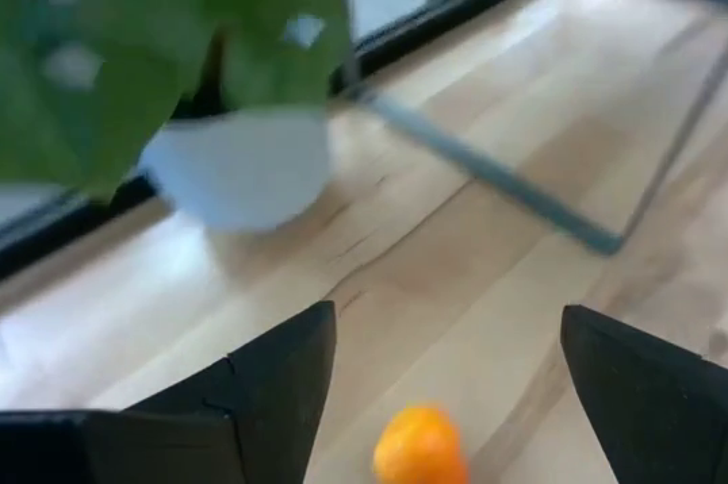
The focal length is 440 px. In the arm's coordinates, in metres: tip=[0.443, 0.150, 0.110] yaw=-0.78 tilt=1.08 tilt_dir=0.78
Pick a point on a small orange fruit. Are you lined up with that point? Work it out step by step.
Small orange fruit: at (416, 456)
Spot straight below the gripper: (434, 421)
Offset right in the image ≈ -0.007 m
Offset up in the image ≈ -0.013 m
Image right, in the arm's axes = (cos(yaw), sin(yaw)) = (cos(-0.78), sin(-0.78)) = (0.711, -0.703)
Image up, in the arm's axes = (-sin(yaw), cos(yaw)) = (0.703, 0.711)
Move = offset right × image right + offset up × image up = -0.007 × (0.711, -0.703) + (-0.013) × (0.703, 0.711) = (-0.014, -0.004) m
New position = tip + move = (0.443, 0.150) + (-0.014, -0.004) = (0.429, 0.146) m
Distance to move = √((-0.014)² + (-0.004)²) = 0.015 m
Lined up (within 0.02 m)? 0.015 < 0.02, so yes
